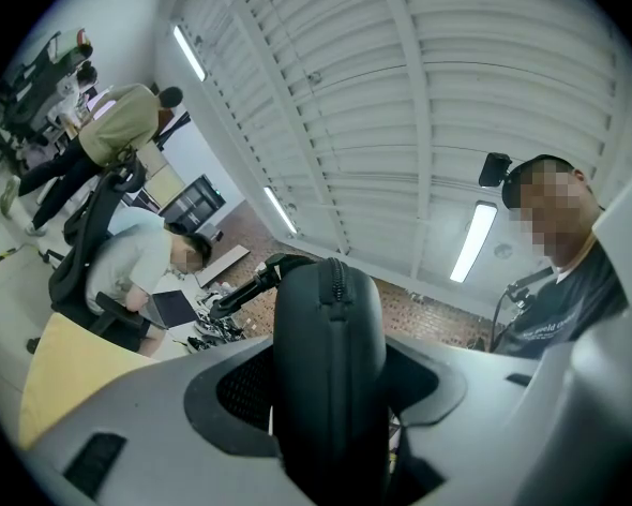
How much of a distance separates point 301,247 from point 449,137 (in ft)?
12.088

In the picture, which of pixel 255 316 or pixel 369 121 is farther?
pixel 255 316

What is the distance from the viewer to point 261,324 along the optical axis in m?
3.128

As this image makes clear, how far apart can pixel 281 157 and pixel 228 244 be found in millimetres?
4133

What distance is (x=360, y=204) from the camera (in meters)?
2.396

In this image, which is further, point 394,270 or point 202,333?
point 394,270

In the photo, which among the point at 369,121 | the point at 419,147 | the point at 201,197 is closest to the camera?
the point at 419,147

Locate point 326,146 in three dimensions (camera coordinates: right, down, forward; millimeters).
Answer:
(123, -1439, 1949)

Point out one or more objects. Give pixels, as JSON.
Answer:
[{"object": "zip", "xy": [336, 288]}]

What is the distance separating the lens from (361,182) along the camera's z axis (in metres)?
2.081

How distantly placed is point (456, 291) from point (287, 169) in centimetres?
360.2

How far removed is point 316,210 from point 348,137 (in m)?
1.668

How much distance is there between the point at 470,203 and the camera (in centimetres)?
128.3

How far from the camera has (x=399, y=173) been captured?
1.640m

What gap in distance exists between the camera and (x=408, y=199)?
181.2cm

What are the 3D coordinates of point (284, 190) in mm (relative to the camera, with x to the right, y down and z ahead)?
(-684, -1342, 3322)

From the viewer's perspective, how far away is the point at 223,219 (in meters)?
7.193

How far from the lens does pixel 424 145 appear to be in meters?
1.137
